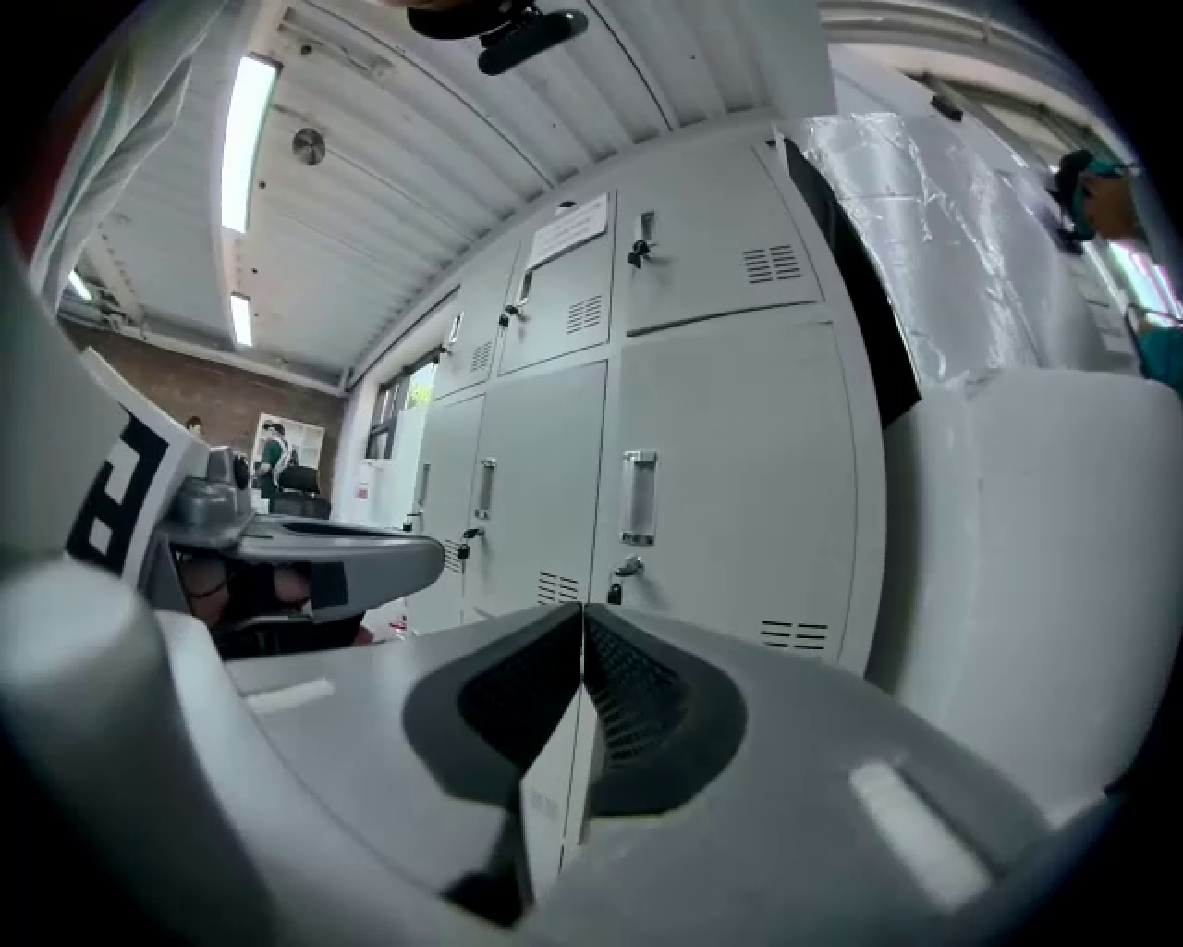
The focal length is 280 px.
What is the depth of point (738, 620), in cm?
24.1
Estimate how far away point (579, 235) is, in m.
0.48
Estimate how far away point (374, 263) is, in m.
1.67
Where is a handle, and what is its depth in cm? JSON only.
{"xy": [638, 494], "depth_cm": 31.9}
